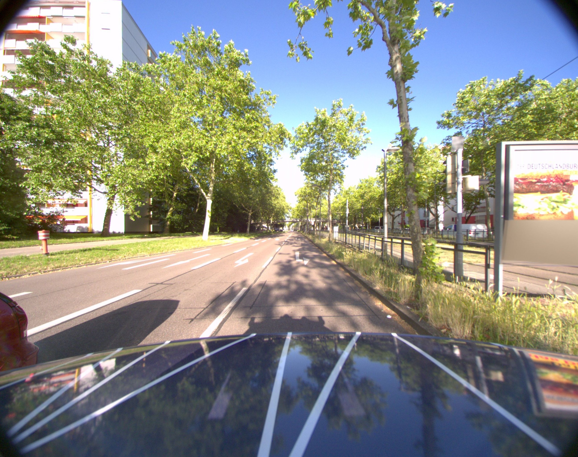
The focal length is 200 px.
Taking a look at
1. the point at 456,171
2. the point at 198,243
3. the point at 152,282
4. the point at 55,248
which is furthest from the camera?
the point at 198,243

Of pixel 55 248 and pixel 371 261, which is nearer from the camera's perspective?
pixel 371 261

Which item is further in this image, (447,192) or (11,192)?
(11,192)

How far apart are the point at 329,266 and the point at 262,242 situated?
17.3 meters

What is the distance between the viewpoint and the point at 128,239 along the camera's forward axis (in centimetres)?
2059

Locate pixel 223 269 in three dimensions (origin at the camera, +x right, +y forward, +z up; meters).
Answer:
(-2.92, 8.87, -1.70)

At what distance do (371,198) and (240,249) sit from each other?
3799cm

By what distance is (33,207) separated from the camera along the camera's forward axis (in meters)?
14.5

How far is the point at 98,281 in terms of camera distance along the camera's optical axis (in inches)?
285

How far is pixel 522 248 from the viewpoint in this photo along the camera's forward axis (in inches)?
126

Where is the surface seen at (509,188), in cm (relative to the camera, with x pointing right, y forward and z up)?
(342, 317, 65)

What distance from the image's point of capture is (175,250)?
15634 mm

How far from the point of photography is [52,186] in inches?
559

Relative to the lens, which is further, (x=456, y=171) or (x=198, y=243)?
(x=198, y=243)

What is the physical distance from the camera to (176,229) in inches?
1398

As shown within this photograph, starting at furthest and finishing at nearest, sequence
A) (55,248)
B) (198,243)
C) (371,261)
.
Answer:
(198,243)
(55,248)
(371,261)

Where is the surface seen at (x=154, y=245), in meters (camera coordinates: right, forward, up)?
(-10.96, 16.45, -1.16)

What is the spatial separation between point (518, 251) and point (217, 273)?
8.14m

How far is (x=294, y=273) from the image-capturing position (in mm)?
7603

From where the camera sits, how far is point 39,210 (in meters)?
14.8

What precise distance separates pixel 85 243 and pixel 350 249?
808 inches

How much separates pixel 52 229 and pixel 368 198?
4402 centimetres

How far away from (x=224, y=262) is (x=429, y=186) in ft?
31.1
